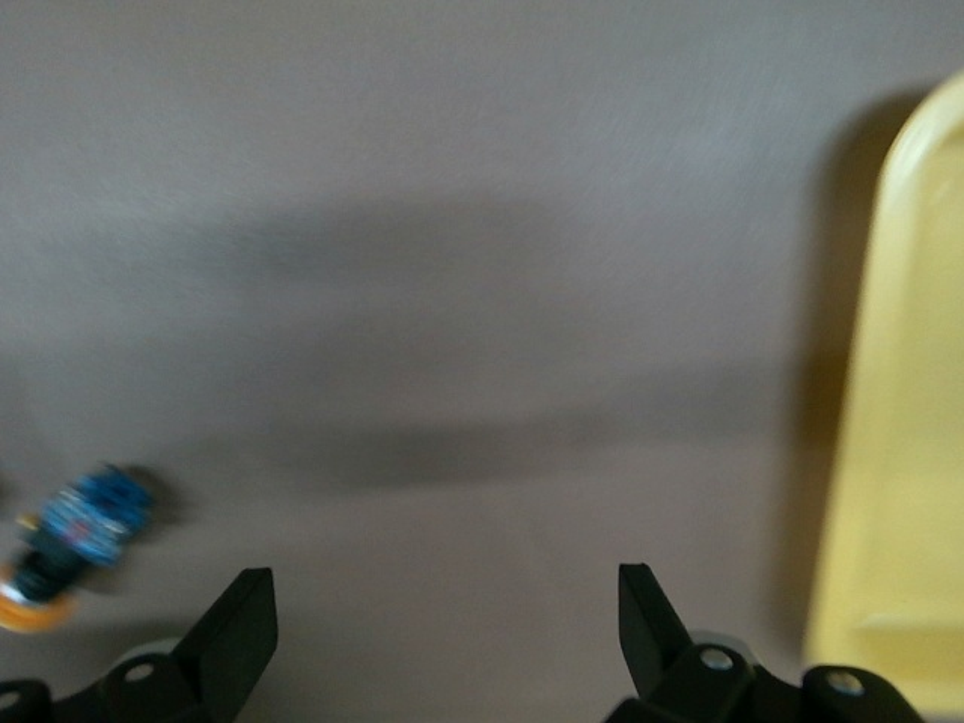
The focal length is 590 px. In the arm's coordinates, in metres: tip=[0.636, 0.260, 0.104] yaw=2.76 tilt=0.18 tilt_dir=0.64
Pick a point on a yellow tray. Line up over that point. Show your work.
Yellow tray: at (889, 595)
Going straight down, the gripper lands at: (480, 435)
Gap right in the picture ~ 0.193 m
Gap up in the picture ~ -0.078 m
Picture right, in the arm's axes = (cos(yaw), sin(yaw)) = (cos(2.76), sin(2.76)) = (-0.928, 0.372)
Picture up, in the arm's axes = (-sin(yaw), cos(yaw)) = (-0.372, -0.928)
Move = gap right * picture right + gap up * picture up = 0.193 * (-0.928, 0.372) + (-0.078) * (-0.372, -0.928) = (-0.150, 0.144) m
Target = tip + move = (0.636, 0.260) + (-0.150, 0.144) = (0.486, 0.404) m
Length of the move = sqrt((-0.150)**2 + 0.144**2) = 0.208 m
Lined up before the move (within 0.02 m)? 0.208 >= 0.02, so no
